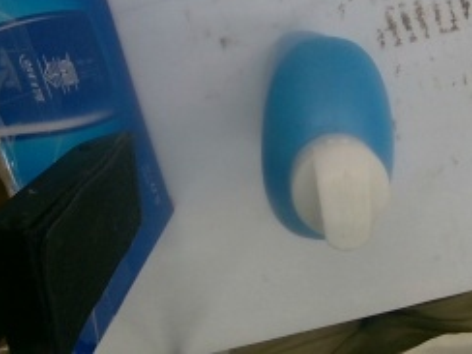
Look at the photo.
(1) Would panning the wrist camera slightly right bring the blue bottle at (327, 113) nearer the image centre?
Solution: yes
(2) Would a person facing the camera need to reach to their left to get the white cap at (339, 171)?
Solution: yes
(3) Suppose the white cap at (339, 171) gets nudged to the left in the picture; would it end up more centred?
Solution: yes
